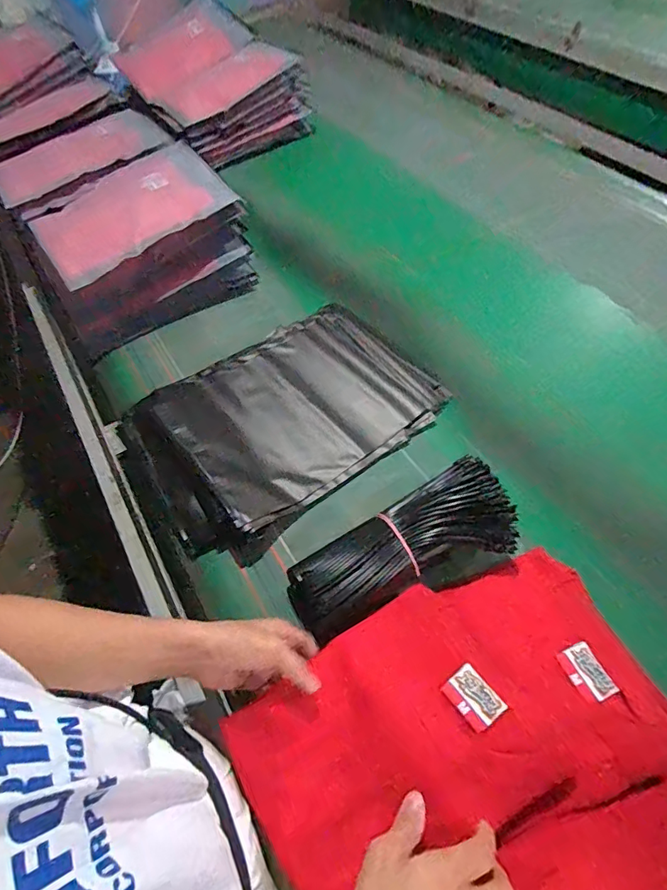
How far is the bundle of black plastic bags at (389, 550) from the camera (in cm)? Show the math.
Edge pixels: (302, 624), (507, 493)
Real size ≈ 28.1 cm
Size in the image = sqrt((507 - 302)^2 + (624 - 493)^2) = 243 px
Focal length ≈ 470 px
Depth = focal length * real size / size in the image = 470 * 28.1 / 243 = 54.3 cm
